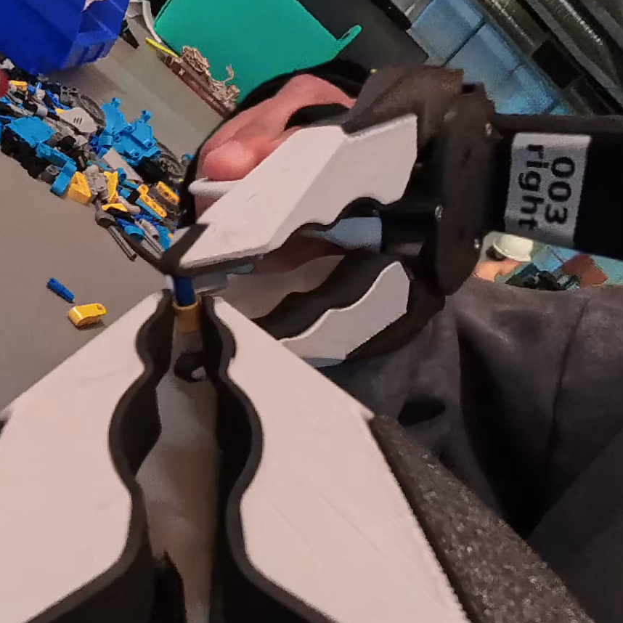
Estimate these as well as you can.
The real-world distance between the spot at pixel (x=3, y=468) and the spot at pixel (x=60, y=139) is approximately 41 cm.
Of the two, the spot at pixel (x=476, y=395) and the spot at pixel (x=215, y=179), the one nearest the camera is the spot at pixel (x=215, y=179).
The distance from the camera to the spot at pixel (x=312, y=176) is 16 cm.
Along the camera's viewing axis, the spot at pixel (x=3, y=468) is 8 cm out.
